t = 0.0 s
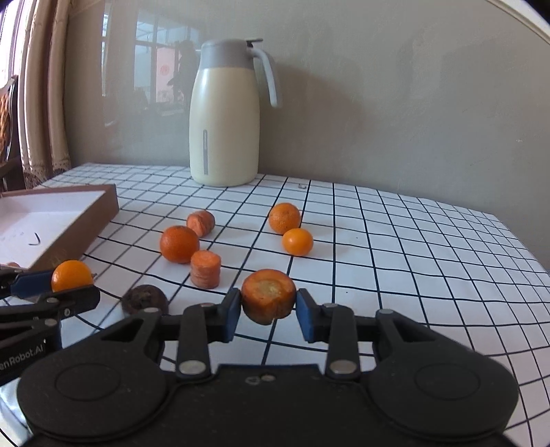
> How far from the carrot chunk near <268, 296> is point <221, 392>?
80 mm.
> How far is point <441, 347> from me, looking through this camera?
57 mm.
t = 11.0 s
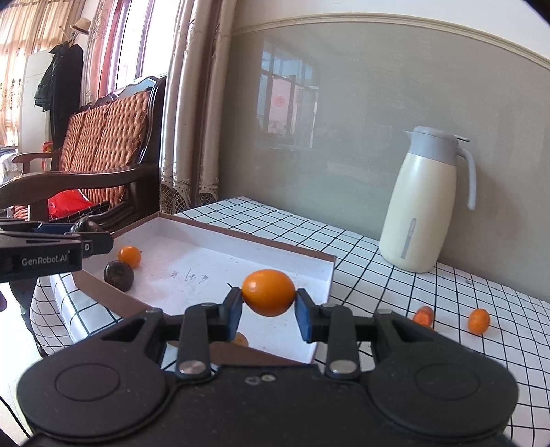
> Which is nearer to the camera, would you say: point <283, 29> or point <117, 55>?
Point <283, 29>.
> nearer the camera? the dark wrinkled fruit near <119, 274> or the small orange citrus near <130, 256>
The dark wrinkled fruit.
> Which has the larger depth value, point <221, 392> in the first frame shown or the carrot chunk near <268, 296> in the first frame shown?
The carrot chunk near <268, 296> in the first frame shown.
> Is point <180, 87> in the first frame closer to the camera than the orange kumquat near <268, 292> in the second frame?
No.
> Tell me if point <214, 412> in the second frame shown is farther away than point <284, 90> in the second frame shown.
No.
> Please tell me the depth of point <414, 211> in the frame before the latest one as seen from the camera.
424 mm.
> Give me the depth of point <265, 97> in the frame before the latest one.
469 mm.
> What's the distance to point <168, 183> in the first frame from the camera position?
475 mm.
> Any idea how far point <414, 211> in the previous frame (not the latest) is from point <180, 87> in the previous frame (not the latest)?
571 mm.
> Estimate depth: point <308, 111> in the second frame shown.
611 mm.
